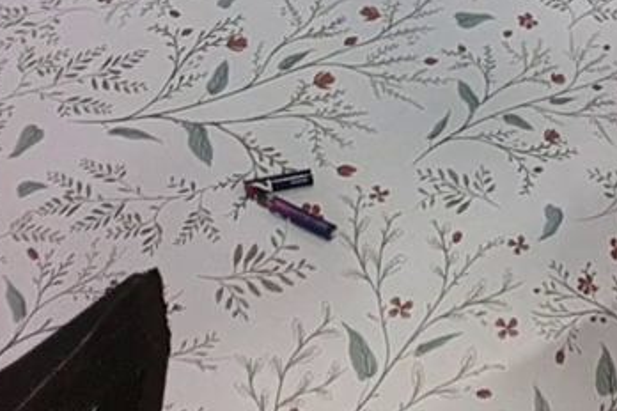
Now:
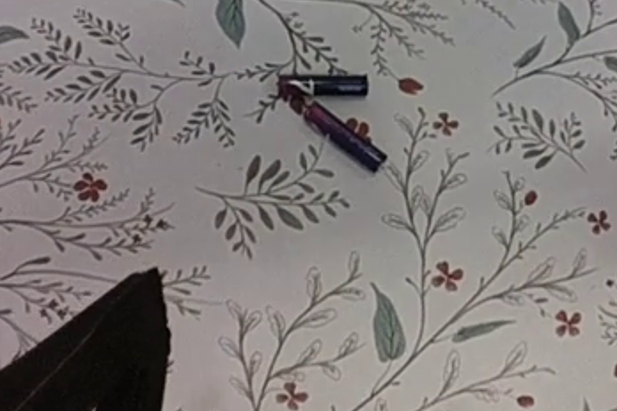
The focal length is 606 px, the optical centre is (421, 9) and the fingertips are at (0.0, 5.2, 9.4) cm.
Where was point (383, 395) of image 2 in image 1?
[368, 406]
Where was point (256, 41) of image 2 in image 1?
[222, 159]
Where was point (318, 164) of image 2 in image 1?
[286, 241]
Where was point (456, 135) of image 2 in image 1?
[388, 200]
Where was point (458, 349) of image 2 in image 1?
[420, 362]
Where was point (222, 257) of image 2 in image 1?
[226, 323]
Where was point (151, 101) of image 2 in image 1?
[152, 219]
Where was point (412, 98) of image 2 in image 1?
[349, 179]
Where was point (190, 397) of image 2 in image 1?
out of view
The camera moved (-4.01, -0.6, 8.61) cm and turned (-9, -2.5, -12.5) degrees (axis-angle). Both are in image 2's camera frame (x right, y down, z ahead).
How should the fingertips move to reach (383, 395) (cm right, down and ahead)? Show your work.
Same point in image 1: (368, 406)
Lens distortion: too large to triangulate
Estimated depth ~ 21.9 cm
Right of the camera ~ -1.6 cm
Down from the camera ~ 16.2 cm
From the fingertips = (right, down, depth) - fingertips = (-1.6, 16.2, 21.9) - (0.0, 5.2, 9.4) = (-1.6, 11.0, 12.5) cm
Between the fingers? no
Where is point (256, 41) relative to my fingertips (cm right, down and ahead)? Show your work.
Same point in image 1: (222, 159)
Lens distortion: too large to triangulate
Estimated depth ~ 29.8 cm
Right of the camera ~ -8.3 cm
Down from the camera ~ 1.6 cm
From the fingertips = (right, down, depth) - fingertips = (-8.3, 1.6, 29.8) - (0.0, 5.2, 9.4) = (-8.3, -3.6, 20.4) cm
Between the fingers? no
